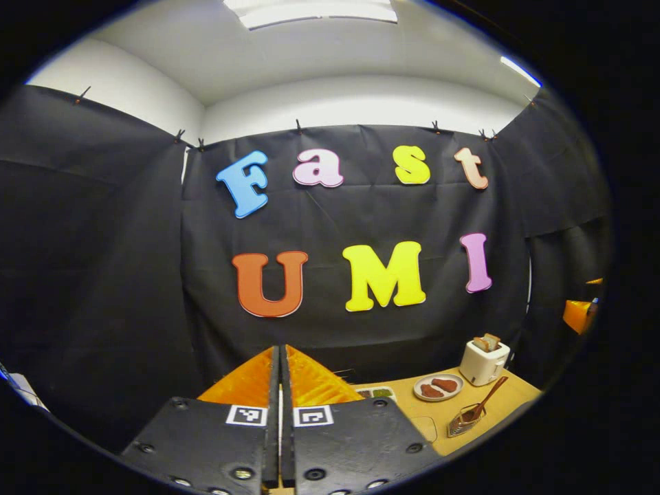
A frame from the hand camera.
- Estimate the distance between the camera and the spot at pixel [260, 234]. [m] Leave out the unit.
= 0.856
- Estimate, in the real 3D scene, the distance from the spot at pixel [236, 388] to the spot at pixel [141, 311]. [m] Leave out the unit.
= 0.805
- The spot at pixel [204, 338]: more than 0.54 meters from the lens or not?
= yes
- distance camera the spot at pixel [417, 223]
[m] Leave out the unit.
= 0.891
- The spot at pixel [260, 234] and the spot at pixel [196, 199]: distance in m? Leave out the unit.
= 0.374
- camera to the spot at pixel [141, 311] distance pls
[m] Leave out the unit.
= 0.544
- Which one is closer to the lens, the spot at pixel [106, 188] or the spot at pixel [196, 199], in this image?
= spot at pixel [106, 188]
